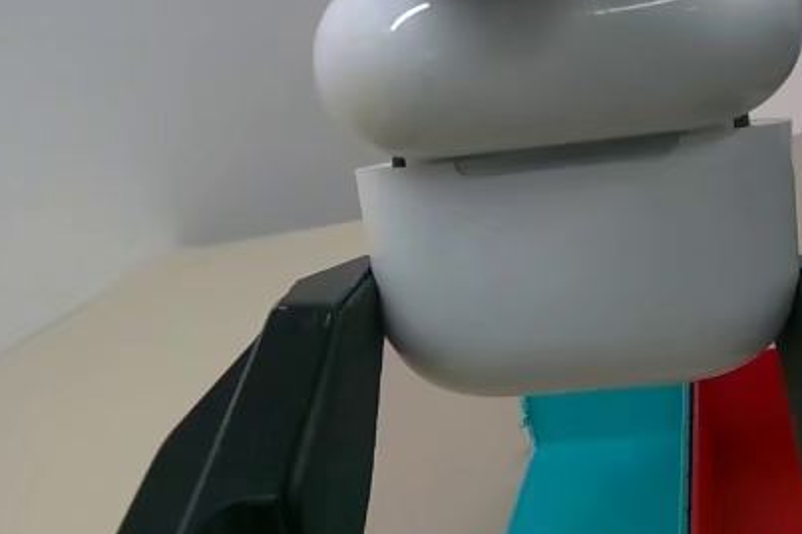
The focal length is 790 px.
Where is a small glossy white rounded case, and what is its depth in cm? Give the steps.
Position in the image: (578, 230)
Opposite edges: (360, 181), (788, 143)
Size in the image = sqrt((788 - 360)^2 + (181 - 143)^2) = 430 px
Physical size ≈ 4.7 cm
Distance from the camera = focal length * physical size / size in the image = 790 * 4.7 / 430 = 8.6 cm
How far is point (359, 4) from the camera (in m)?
0.077
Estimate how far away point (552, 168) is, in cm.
8.4
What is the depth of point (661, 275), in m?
0.085
